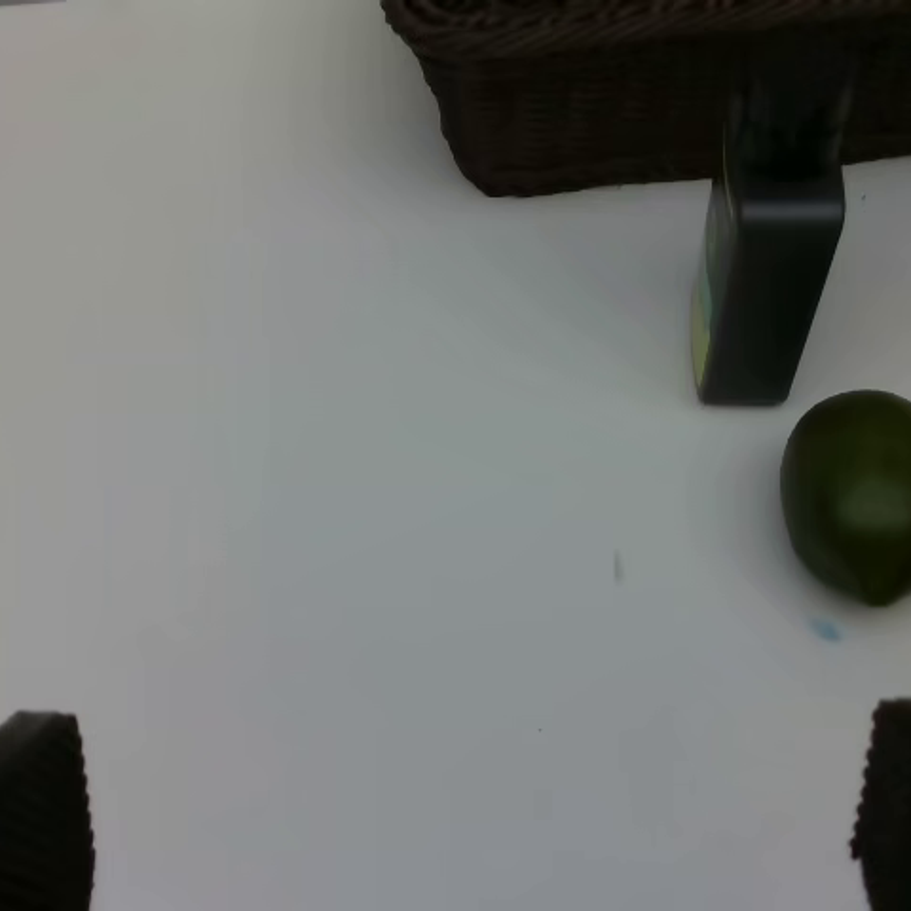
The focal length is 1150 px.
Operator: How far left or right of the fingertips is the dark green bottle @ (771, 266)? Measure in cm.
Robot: right 10.7
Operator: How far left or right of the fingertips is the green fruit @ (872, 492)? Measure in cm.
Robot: right 13.5
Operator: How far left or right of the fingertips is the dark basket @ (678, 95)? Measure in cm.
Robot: right 9.4
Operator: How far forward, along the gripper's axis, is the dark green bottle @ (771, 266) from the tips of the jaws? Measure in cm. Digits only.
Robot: 27.3
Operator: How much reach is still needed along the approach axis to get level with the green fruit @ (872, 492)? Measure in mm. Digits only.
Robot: 232
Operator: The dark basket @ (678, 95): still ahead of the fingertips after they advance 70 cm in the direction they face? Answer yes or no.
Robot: no
